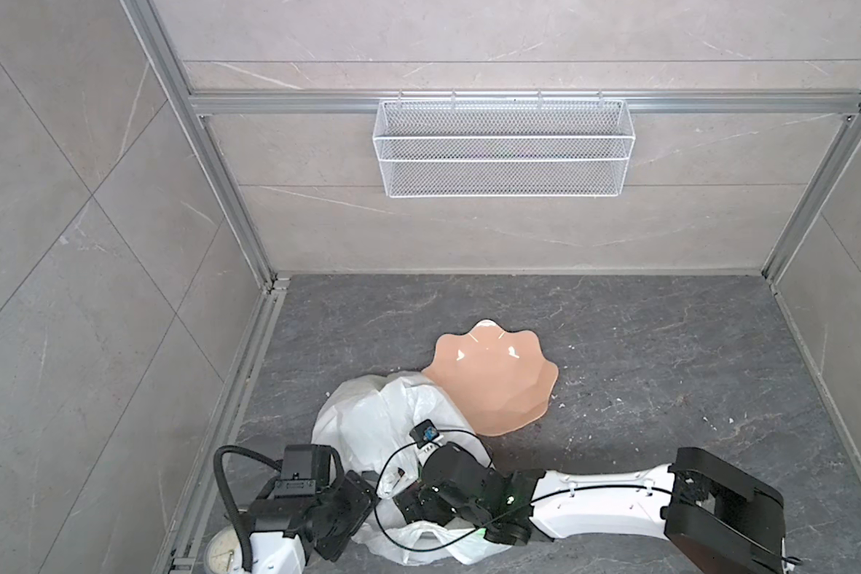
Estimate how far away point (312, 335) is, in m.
1.123
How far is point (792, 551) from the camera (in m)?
0.847
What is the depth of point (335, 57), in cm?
88.5
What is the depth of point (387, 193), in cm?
95.9
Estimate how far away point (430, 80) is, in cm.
91.3
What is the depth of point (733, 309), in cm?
117.0
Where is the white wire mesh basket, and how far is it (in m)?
(571, 154), 0.897 m
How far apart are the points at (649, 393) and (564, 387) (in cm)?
16.5
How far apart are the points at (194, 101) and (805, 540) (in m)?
1.263
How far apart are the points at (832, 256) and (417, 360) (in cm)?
86.5
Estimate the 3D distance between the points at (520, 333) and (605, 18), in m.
0.555
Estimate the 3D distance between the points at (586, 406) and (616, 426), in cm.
6.6
